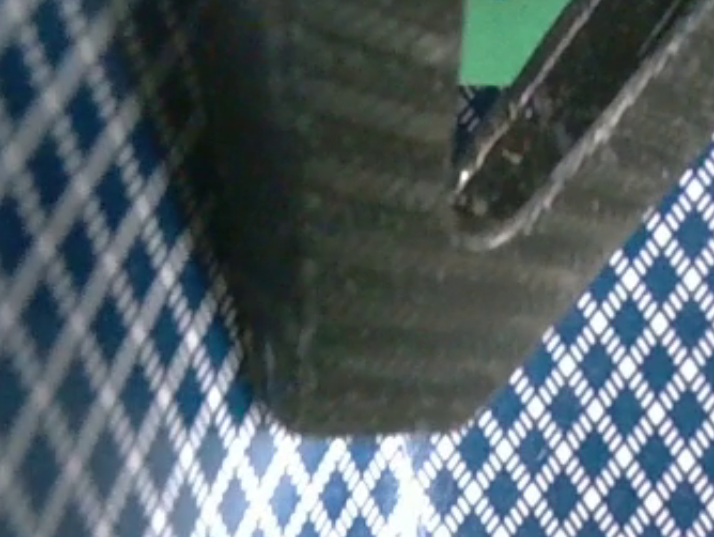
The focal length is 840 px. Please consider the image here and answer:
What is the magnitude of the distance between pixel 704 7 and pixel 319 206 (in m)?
0.03

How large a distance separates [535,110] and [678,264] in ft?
0.08

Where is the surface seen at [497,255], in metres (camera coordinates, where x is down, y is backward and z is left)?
(-0.001, -0.049, -0.008)

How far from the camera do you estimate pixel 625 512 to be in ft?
0.22

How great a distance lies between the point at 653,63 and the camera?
47mm

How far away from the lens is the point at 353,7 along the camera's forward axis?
3.7 centimetres

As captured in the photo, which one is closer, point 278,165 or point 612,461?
point 278,165

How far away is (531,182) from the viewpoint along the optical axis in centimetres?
4.9

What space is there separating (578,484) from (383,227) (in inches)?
1.38

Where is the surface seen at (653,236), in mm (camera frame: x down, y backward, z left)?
(-3, -67, -24)

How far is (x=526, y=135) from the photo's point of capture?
0.05 meters

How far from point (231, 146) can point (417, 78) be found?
1.0 centimetres

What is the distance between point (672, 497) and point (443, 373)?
0.03 metres

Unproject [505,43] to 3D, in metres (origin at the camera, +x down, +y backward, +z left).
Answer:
(-0.076, -0.287, -0.051)

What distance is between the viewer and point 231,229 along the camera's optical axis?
0.05 meters

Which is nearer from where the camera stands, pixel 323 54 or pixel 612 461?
pixel 323 54

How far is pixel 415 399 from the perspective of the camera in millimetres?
53

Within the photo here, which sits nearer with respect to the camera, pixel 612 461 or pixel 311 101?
pixel 311 101

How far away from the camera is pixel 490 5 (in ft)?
0.95

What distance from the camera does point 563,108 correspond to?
5.0cm
